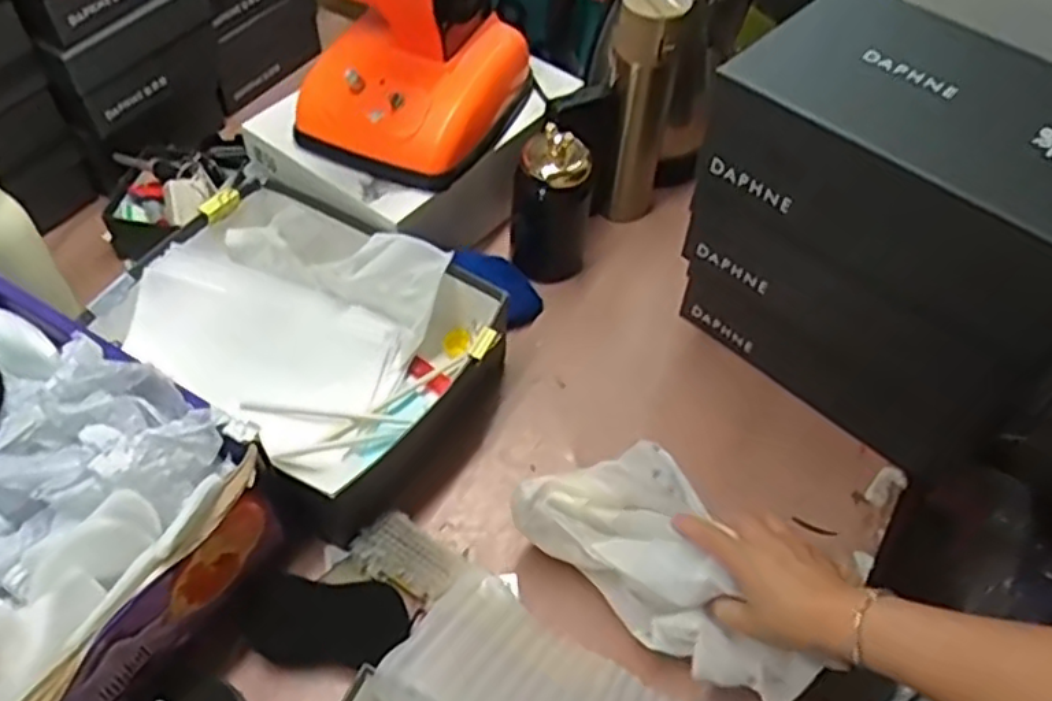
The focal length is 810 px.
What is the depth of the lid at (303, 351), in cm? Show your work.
Endpoints: (149, 254), (405, 483)
True size ≈ 31.7 cm
Size in pixels = √((405 - 149)² + (483 - 254)²) = 343 px
Depth = focal length · true size / size in pixels = 810 · 31.7 / 343 = 74.9 cm
